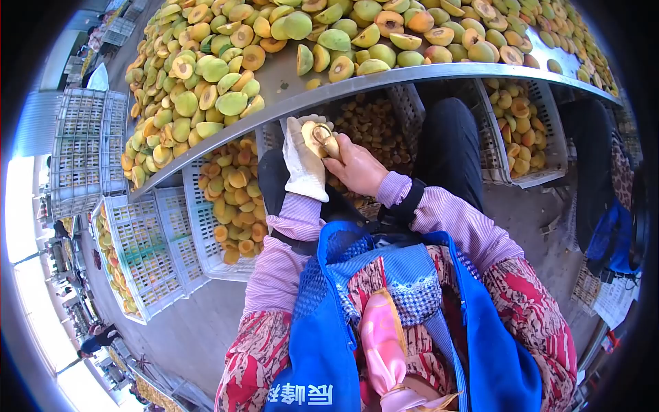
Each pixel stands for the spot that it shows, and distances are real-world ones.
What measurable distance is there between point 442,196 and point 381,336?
0.20 meters

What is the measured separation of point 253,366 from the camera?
6.01 inches

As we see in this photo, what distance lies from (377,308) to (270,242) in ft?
0.64

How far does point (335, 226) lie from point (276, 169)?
13.7 centimetres

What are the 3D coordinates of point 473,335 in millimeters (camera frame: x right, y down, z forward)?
(122, 102, 121)

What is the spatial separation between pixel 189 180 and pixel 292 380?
0.73 metres

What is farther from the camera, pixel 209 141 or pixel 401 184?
pixel 209 141

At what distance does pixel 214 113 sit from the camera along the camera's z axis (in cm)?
38.8

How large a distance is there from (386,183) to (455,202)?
0.334 feet

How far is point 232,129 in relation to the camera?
35.6 cm

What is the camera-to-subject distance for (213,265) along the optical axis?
72.0 centimetres

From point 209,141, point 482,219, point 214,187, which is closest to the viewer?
point 482,219

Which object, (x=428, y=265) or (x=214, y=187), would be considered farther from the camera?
(x=214, y=187)

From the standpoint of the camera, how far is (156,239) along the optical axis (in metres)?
0.67

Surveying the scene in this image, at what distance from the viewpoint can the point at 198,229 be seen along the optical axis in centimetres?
66.6

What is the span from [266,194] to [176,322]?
1845mm

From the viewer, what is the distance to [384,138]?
69.6 centimetres

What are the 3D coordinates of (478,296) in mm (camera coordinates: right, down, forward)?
(151, 83, 158)

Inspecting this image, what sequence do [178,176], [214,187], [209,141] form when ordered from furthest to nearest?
[178,176] → [214,187] → [209,141]

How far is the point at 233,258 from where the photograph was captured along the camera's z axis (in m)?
0.76

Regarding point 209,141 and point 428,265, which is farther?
point 209,141

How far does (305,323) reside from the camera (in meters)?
0.20

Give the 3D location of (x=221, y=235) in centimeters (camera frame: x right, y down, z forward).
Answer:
(-41.7, 8.6, 75.8)
